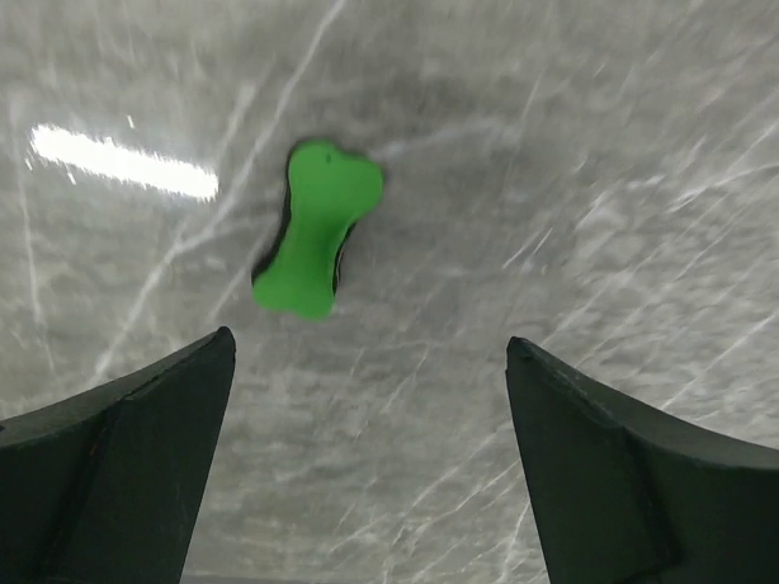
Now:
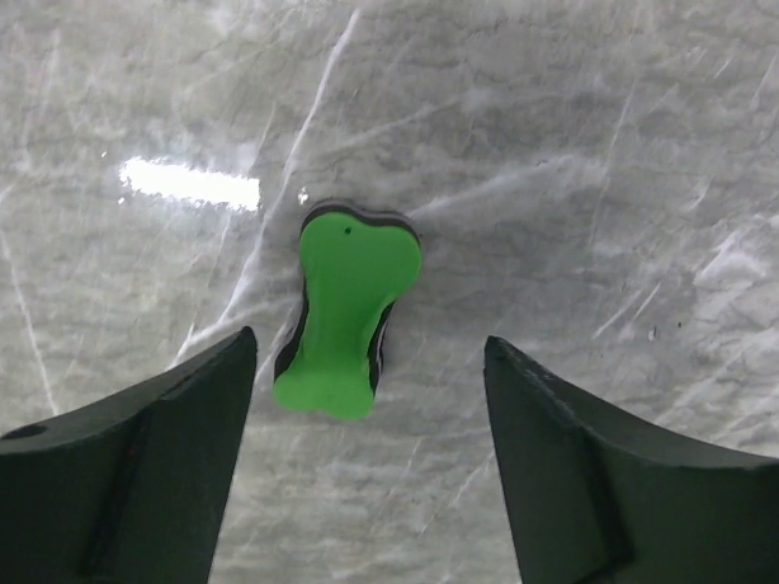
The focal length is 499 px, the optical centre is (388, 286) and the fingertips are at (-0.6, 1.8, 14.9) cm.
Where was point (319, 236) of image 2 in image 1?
[305, 162]
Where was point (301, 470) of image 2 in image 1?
[259, 375]
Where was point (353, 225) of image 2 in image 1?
[333, 155]
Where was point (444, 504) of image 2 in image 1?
[377, 410]
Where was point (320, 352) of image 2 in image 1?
[294, 260]
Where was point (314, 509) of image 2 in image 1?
[266, 414]
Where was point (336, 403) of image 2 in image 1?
[304, 305]
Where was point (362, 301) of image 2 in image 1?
[333, 218]
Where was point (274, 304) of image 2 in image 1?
[255, 221]
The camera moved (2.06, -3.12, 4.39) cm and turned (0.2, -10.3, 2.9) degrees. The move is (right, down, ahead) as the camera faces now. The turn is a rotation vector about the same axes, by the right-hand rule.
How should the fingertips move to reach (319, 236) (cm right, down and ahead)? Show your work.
Same point in image 1: (305, 162)
Lens distortion: small
Without the rotation = (305, 162) rotated by (-0.2, 10.3, -2.9) degrees = (389, 168)
Parallax in x = 389 - 319 = 70 px
Pixels from centre = 389 - 388 = 1 px
Depth = (focal length · move right - pixels from centre · move ahead) / parallax = (499 · 2.06 - 1 · 4.39) / 70 = (1027.94 - 4.39) / 70 = 1023.55 / 70 = 14.6 cm
Right of the camera = (x - centre x) · depth / focal length = (319 - 388) · 14.6 / 499 = -2.0 cm
Down from the camera = (y - centre y) · depth / focal length = (236 - 286) · 14.6 / 499 = -1.5 cm
From the fingertips = (right, down, depth) - fingertips = (-2.0, -1.5, 14.6) - (-0.6, 1.8, 14.9) = (-1.4, -3.3, -0.3) cm
Between the fingers? no
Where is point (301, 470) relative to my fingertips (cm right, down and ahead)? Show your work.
Same point in image 1: (259, 375)
Lens distortion: small
Without the rotation = (259, 375) rotated by (-0.2, 10.3, -2.9) degrees = (356, 378)
Parallax in y = 378 - 470 = -92 px
Pixels from centre = 378 - 286 = 92 px
Depth = (focal length · move down - pixels from centre · move ahead) / parallax = (499 · (-3.12) - 92 · 4.39) / (-92) = (-1556.88 - 403.88) / (-92) = -1960.76 / (-92) = 21.3 cm
Right of the camera = (x - centre x) · depth / focal length = (301 - 388) · 21.3 / 499 = -3.7 cm
Down from the camera = (y - centre y) · depth / focal length = (470 - 286) · 21.3 / 499 = 7.9 cm
From the fingertips = (right, down, depth) - fingertips = (-3.7, 7.9, 21.3) - (-0.6, 1.8, 14.9) = (-3.1, 6.1, 6.4) cm
Between the fingers? no
